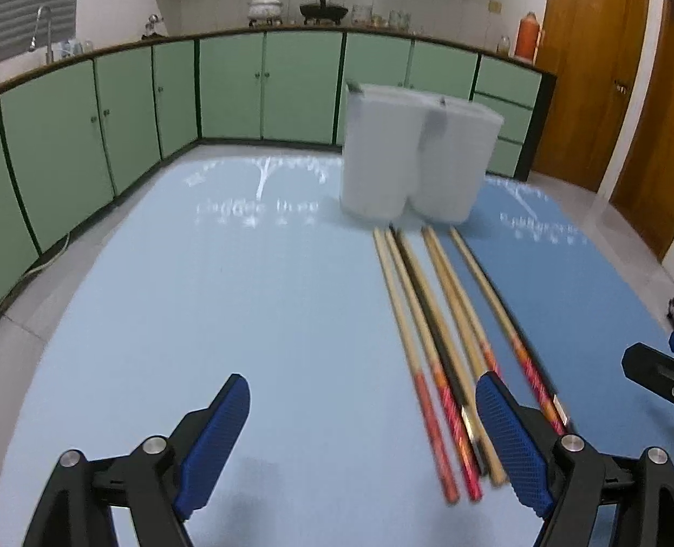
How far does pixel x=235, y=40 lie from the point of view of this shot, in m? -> 1.56 metres
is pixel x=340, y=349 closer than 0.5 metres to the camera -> Yes
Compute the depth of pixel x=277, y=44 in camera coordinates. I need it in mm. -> 1552 millimetres
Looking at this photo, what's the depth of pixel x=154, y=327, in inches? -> 8 inches
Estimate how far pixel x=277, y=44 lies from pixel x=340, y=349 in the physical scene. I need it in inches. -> 77 inches
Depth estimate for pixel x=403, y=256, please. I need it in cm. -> 28 centimetres
